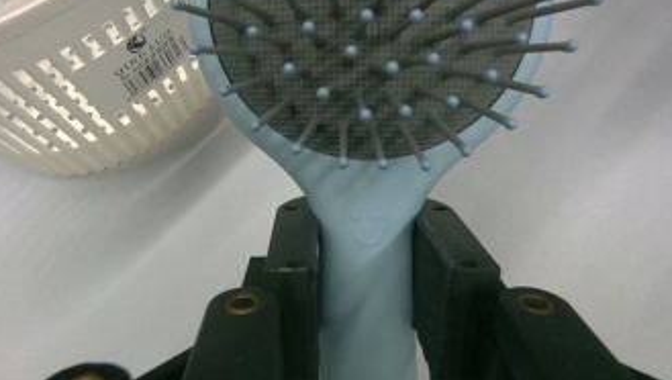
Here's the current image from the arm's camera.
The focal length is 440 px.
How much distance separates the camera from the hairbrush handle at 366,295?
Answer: 8.7 cm.
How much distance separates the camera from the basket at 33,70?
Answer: 14.0 cm.
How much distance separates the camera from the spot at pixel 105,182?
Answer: 21.6 cm.
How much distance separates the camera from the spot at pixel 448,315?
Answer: 7.5 cm.
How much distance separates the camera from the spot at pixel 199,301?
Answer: 19.3 cm.
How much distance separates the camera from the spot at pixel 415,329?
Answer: 9.0 cm.
